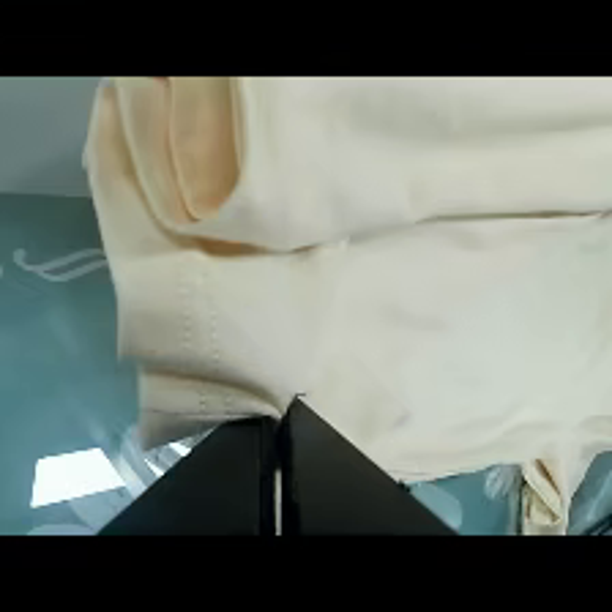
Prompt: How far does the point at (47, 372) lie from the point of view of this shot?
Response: Depth: 18.4 cm.

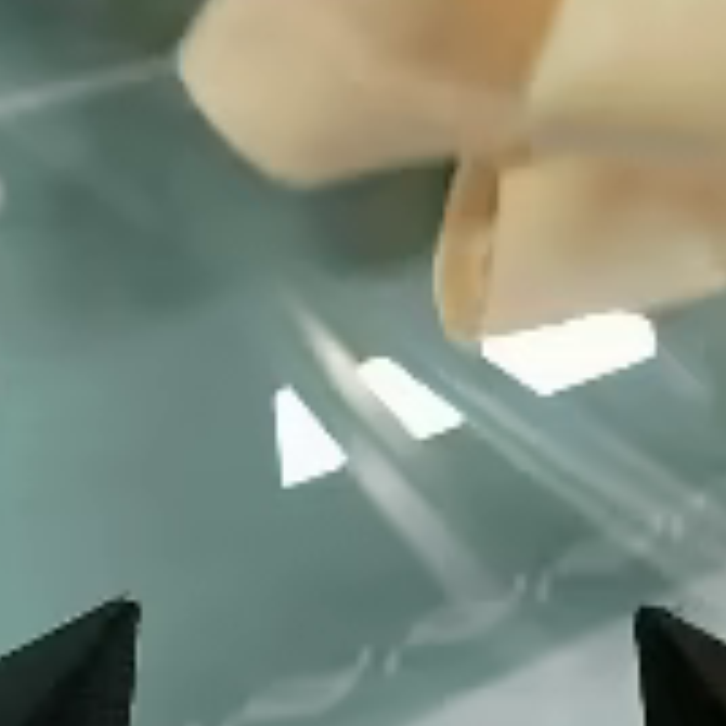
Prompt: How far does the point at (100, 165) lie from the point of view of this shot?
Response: Depth: 17.9 cm.

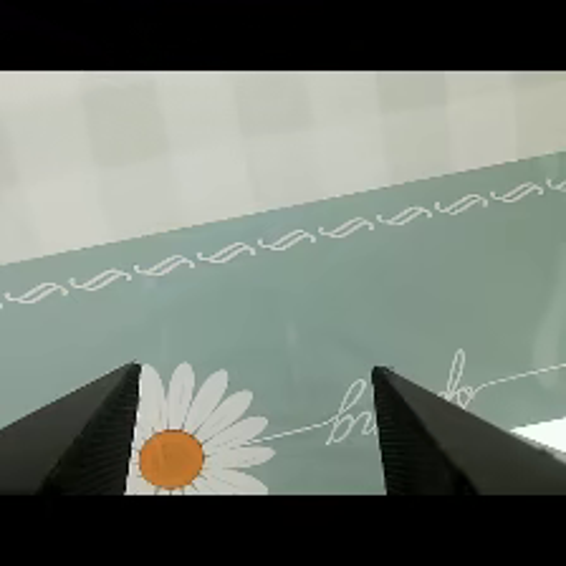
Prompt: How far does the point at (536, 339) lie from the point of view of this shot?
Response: Depth: 37.2 cm.

